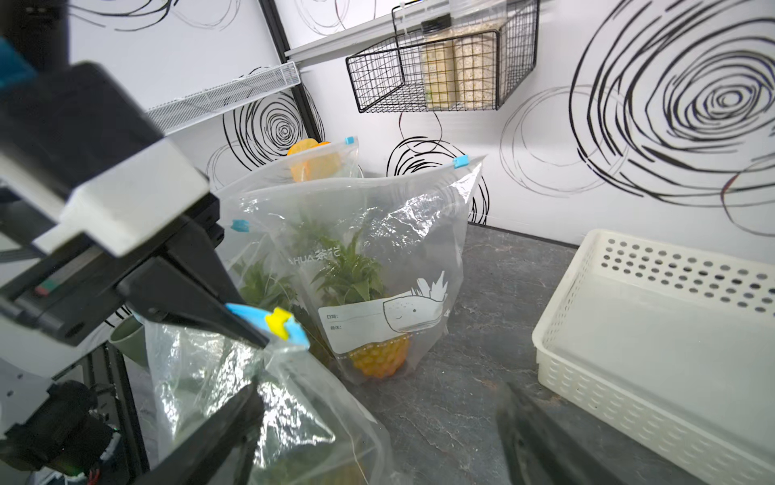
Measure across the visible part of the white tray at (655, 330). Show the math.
True size ≈ 25.7 cm
Opposite edges: (646, 445), (687, 248)
Size in the image = √((687 - 646)² + (445 - 248)²) = 201 px
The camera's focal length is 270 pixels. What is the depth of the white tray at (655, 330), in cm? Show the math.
Distance = focal length · true size / size in the image = 270 · 25.7 / 201 = 34.5 cm
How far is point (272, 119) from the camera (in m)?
0.827
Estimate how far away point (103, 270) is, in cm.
12.6
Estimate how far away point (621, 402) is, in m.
0.279
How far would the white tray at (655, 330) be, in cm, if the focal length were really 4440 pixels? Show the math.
Distance = focal length · true size / size in the image = 4440 · 25.7 / 201 = 567.7 cm
